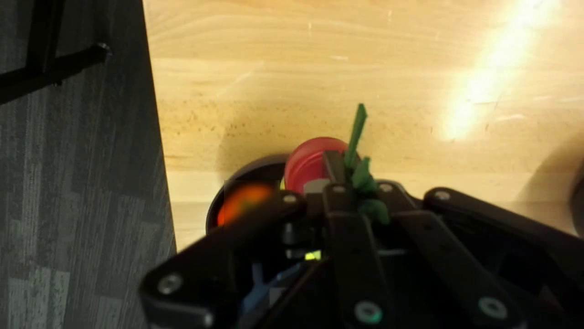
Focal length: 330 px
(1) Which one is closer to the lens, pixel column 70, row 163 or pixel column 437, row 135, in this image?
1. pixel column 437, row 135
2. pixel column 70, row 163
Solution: 1.
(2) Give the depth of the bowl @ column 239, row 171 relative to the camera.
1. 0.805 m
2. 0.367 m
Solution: 2.
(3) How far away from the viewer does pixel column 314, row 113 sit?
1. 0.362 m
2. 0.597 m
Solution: 1.
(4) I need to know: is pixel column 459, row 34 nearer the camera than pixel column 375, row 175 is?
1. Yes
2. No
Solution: 1.
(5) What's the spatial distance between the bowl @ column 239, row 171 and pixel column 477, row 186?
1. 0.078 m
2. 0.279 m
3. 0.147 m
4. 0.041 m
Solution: 2.
